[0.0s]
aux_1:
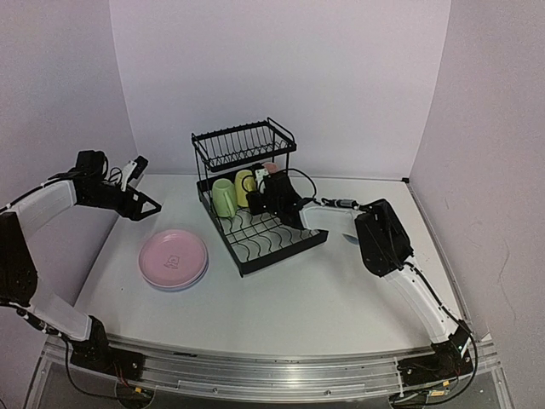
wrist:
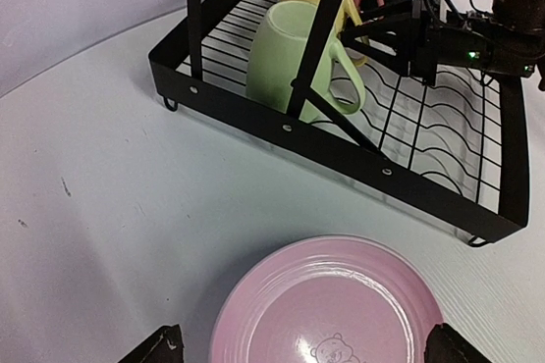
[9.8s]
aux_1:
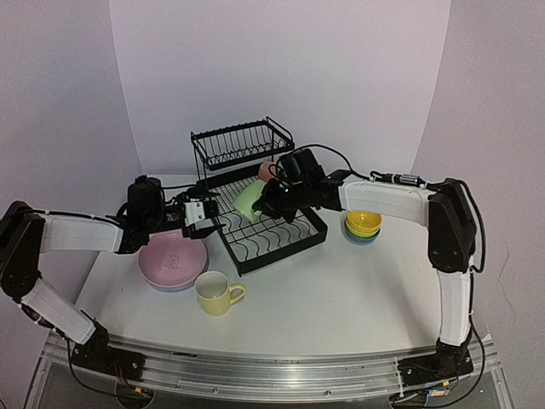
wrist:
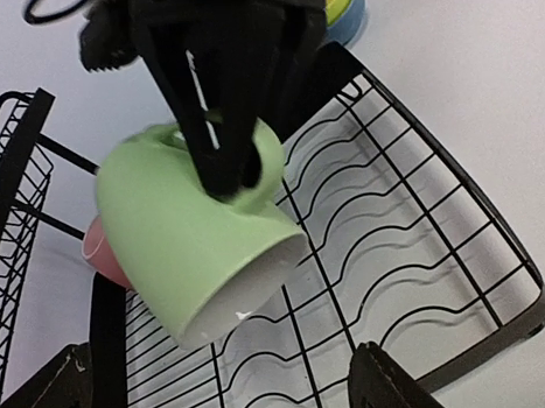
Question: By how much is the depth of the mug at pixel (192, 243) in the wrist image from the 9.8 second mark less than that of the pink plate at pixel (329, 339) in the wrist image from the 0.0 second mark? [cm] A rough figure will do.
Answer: 9 cm.

